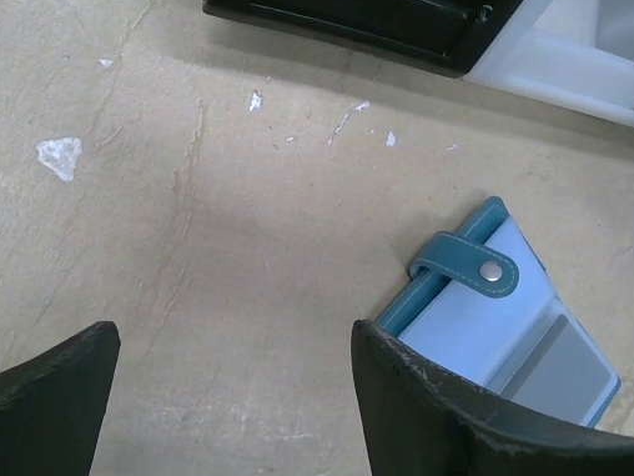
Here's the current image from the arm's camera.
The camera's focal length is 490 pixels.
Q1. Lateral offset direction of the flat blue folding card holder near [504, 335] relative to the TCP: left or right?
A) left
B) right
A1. B)

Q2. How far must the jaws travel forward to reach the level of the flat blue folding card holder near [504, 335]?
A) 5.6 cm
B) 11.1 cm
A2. A)

